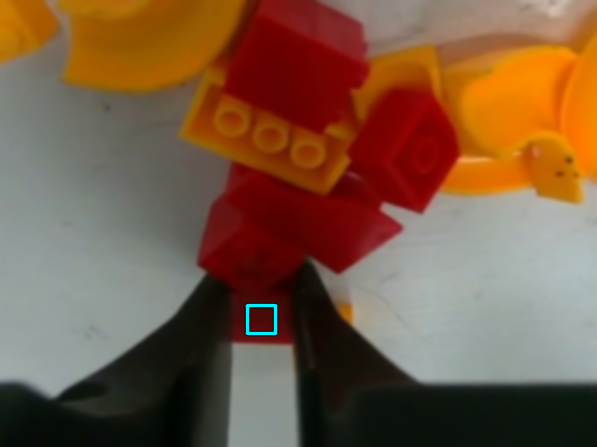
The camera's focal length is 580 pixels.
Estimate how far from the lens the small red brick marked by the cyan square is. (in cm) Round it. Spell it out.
fourteen centimetres
